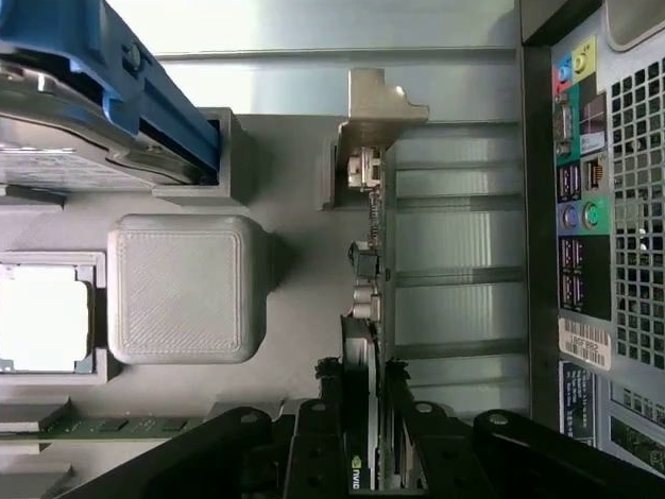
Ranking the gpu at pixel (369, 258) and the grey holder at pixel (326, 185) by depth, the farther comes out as the grey holder.
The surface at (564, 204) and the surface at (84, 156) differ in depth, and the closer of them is the surface at (84, 156).
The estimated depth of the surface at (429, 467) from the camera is 8 cm.
